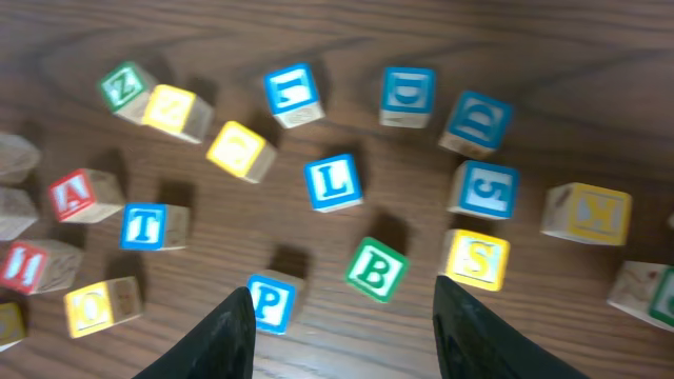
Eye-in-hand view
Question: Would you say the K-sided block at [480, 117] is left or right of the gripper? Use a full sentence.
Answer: Relative to my fingers, the K-sided block at [480, 117] is on my right.

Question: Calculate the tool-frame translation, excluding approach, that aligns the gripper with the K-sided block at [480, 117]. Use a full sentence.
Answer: Aligning the claw with the K-sided block at [480, 117] in gripper coordinates takes 8.9 centimetres right and 2.4 centimetres up.

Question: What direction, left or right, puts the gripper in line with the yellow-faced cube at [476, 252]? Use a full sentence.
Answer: Relative to the gripper, the yellow-faced cube at [476, 252] is on the right.

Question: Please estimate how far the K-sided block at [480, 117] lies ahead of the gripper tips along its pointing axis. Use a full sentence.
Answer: Only counting the approach direction, the K-sided block at [480, 117] is forward of the fingertip plane by 13.6 centimetres.

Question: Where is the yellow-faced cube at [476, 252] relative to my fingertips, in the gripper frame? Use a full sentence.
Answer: The fingertips will meet the yellow-faced cube at [476, 252] after a gripper-frame move of 8.2 centimetres right, 4.5 centimetres down and 9.3 centimetres forward.

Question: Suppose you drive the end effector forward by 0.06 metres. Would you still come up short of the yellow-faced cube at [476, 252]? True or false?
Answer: true

